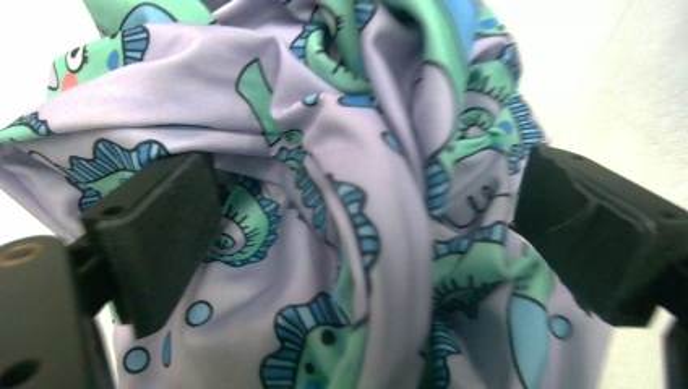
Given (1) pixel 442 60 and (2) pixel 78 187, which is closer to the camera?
(1) pixel 442 60

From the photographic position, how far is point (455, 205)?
0.093m

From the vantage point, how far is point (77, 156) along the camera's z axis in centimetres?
8.4

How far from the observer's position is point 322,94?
0.082 meters

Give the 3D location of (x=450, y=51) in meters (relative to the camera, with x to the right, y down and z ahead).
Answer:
(0.022, -0.029, 0.072)

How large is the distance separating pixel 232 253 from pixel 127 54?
55 mm

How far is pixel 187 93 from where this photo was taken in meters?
0.083

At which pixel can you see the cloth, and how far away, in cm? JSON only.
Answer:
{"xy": [357, 122], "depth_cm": 6.7}

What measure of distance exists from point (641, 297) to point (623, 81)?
0.576 feet

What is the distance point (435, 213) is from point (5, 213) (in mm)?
150

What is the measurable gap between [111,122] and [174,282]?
39 mm

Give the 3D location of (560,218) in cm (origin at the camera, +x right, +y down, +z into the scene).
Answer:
(4.7, 0.5, 7.5)

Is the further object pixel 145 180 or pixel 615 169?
pixel 615 169

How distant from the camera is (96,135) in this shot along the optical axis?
0.261 feet

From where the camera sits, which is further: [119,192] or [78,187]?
[78,187]

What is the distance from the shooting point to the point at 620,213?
6.4cm

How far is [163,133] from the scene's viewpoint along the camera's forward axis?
8.0 cm

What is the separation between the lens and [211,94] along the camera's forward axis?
0.085 metres
